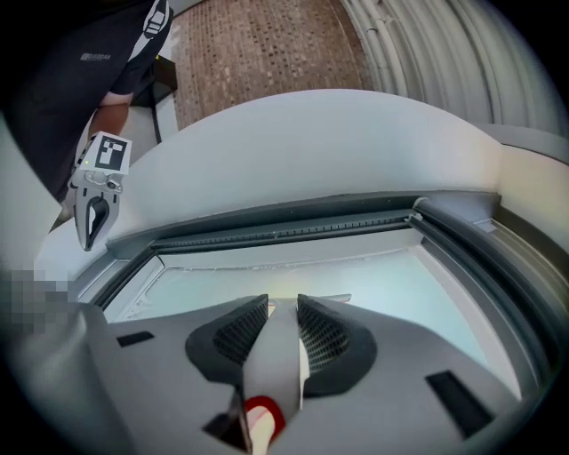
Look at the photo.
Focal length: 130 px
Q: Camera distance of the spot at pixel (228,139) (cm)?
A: approximately 26.9 cm
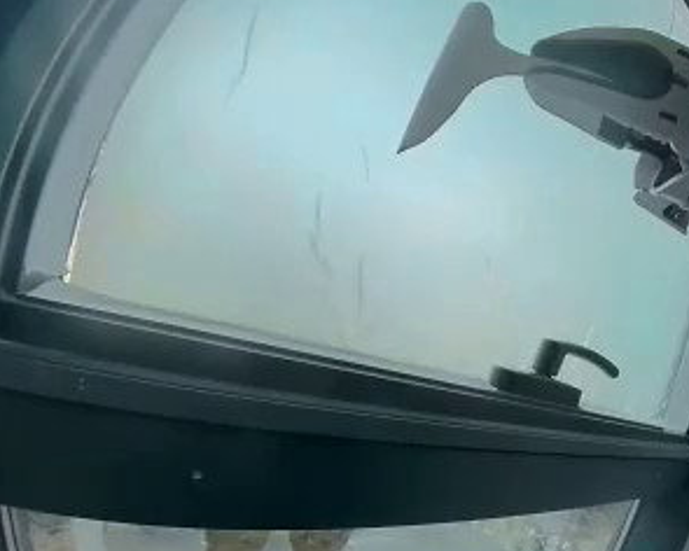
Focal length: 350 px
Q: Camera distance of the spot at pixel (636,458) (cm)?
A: approximately 28.3 cm
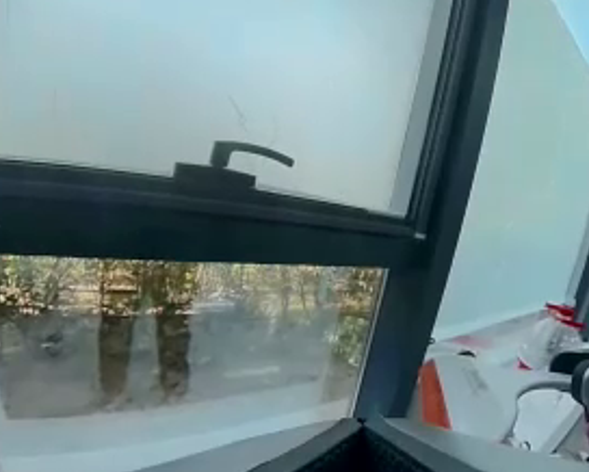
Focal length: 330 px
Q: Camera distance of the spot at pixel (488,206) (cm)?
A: approximately 91.0 cm
